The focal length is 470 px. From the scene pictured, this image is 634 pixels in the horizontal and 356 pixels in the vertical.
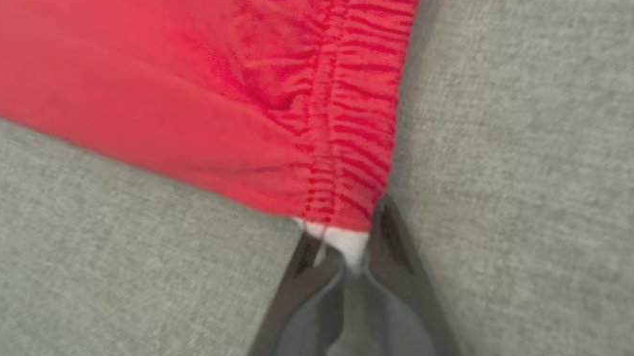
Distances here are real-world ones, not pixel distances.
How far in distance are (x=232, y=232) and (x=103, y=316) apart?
3.9 cm

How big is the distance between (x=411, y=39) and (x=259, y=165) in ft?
0.144

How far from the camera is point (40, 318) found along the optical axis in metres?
0.122

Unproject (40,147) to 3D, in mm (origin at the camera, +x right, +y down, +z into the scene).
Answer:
(-83, -9, 143)

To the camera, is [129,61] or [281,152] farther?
[129,61]

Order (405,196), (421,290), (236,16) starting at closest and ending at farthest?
(421,290) → (405,196) → (236,16)

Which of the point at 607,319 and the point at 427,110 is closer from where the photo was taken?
the point at 607,319

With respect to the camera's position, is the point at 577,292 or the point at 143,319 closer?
the point at 577,292

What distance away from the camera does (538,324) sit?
77 mm

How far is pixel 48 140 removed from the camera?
0.473 feet

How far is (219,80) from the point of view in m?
0.121

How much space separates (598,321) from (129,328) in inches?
3.78

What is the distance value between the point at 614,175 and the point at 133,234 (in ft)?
0.340

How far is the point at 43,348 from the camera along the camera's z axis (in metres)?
0.120

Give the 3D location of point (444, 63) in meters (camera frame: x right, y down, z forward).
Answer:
(0.027, -0.024, 0.097)

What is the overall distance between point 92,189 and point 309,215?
0.067 meters

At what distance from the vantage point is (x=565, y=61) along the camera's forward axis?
0.287ft

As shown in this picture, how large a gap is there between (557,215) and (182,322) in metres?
0.079

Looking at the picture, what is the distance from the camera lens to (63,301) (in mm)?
120

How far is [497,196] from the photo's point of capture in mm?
85

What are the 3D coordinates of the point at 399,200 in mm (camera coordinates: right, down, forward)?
(17, 5, 93)

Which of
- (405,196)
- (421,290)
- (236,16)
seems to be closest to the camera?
(421,290)

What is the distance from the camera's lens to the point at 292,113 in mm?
105
